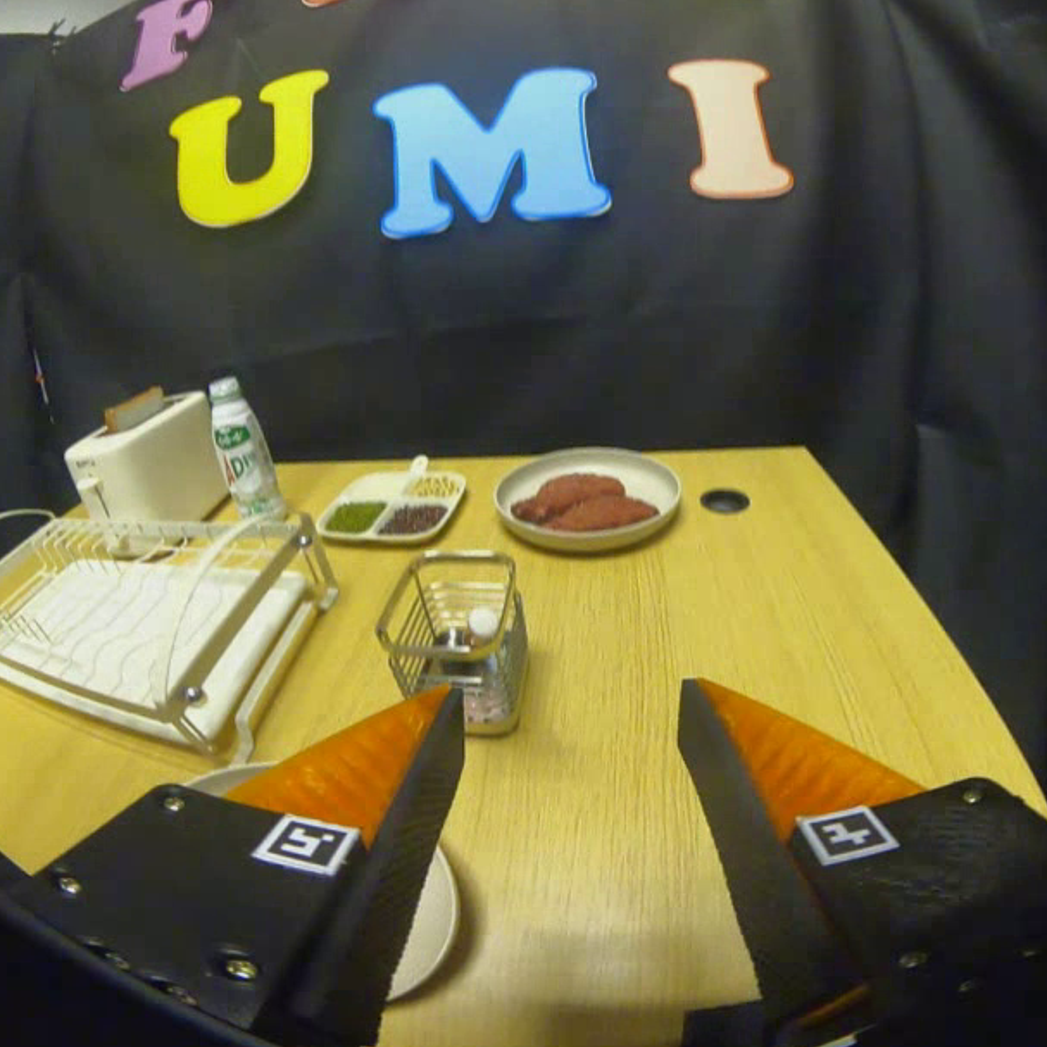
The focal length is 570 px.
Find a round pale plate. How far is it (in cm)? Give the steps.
Location: (654, 483)
Opposite edges: (495, 499), (680, 499)
Apparent size = 680 - 495 = 185 px
Actual size: about 19.8 cm
Depth = focal length * actual size / apparent size = 570 * 19.8 / 185 = 61.0 cm
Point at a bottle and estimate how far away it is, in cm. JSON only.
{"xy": [240, 445], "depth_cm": 54.7}
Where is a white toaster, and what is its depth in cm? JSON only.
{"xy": [149, 466], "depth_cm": 50.2}
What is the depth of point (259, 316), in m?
0.761
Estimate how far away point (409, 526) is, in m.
0.569
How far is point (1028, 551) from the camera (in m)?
0.606
